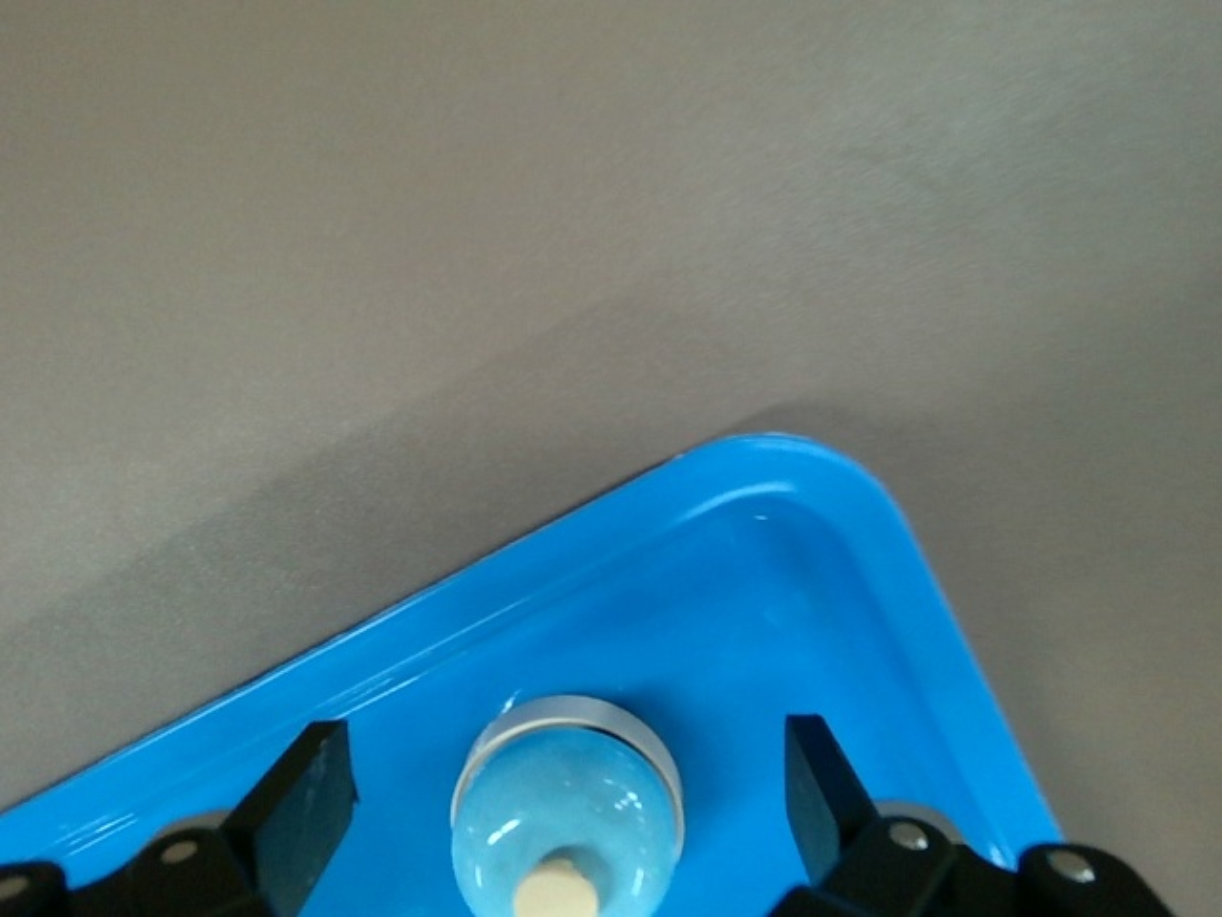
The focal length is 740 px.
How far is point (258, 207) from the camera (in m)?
0.20
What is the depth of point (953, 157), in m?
0.19
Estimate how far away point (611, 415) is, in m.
0.20
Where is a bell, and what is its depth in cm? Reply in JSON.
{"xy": [568, 824], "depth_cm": 18.0}
